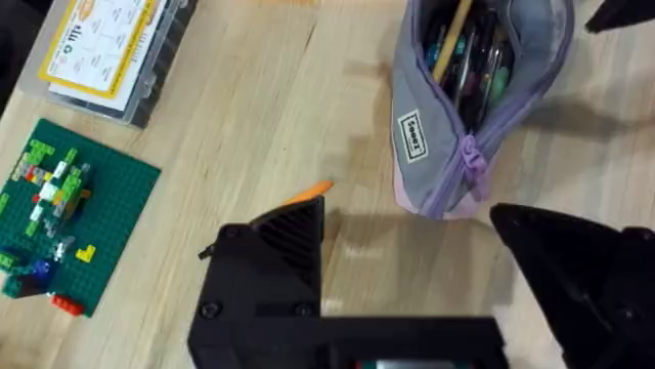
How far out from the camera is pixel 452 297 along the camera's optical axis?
1.068 ft

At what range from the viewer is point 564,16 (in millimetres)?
264

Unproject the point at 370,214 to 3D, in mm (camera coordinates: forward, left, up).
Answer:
(348, -43, -24)

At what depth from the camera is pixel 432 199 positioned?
293 mm

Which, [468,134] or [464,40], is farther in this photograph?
[464,40]

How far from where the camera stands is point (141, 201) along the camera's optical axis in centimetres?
38.0

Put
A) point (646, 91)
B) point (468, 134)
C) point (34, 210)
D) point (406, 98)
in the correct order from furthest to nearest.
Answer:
point (34, 210) > point (646, 91) > point (406, 98) > point (468, 134)

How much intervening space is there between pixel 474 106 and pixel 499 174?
6.9 centimetres

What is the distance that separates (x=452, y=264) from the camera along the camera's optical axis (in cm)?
33.0

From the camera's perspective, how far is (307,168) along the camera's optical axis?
1.194 feet

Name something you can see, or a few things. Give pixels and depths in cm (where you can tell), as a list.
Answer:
- orange pen (310, 192)
- bag (473, 103): 31.7 cm

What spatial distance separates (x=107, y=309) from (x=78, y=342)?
0.142 feet

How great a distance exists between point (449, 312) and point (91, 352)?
1.120 ft

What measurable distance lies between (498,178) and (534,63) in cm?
10.5

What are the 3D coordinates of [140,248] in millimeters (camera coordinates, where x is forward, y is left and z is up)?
(374, 184, -60)

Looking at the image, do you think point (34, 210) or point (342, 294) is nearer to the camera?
point (342, 294)

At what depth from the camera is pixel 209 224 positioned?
36.8 cm

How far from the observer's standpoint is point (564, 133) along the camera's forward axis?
1.104 feet
